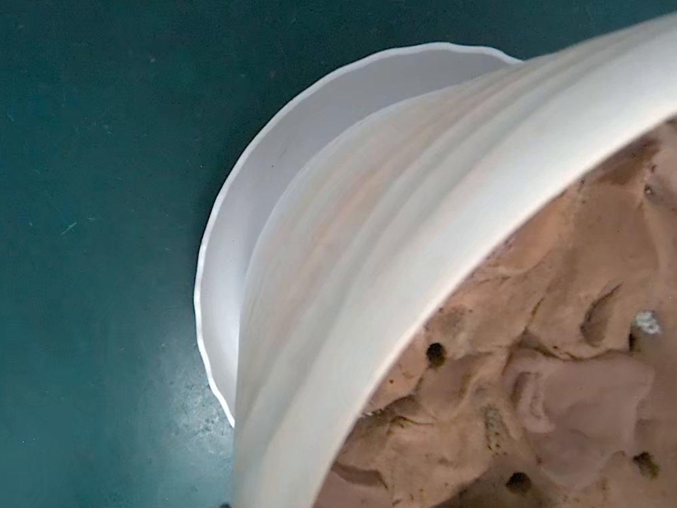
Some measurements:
### How far into the scene is the surface at (274, 134), counting from the camera, in inches? Round it. Answer in JSON.
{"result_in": 8}

### How far does the camera sit from the surface at (434, 247), in inches? Round it. Answer in JSON.
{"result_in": 3}

### Check which of the surface at (468, 311) and the surface at (108, 101) is farther from the camera. Answer in JSON.
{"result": "surface at (108, 101)"}

### The surface at (434, 247) and the surface at (108, 101): distance, in inches? Round it. Answer in JSON.
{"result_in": 7}

### What is the depth value of the surface at (279, 67), in inches? Round it. Answer in JSON.
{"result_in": 8}

### Is the distance from the camera to the surface at (79, 7) smaller than the distance from the camera to the surface at (552, 30)? Answer in JSON.
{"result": true}

